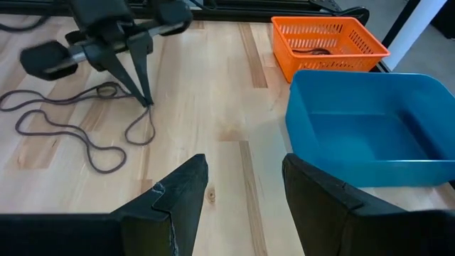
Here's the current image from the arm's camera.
### Which way and how far, horizontally and vertically, to line the fingers up with the orange basket seen at (306, 35)?
right: 127 millimeters, then up: 63 millimeters

### Is the blue bin seen at (370, 120) further left than the gripper is? True or false?
false

### What's the approach-axis offset to the blue bin seen at (370, 120) from the fingertips?
about 204 millimeters

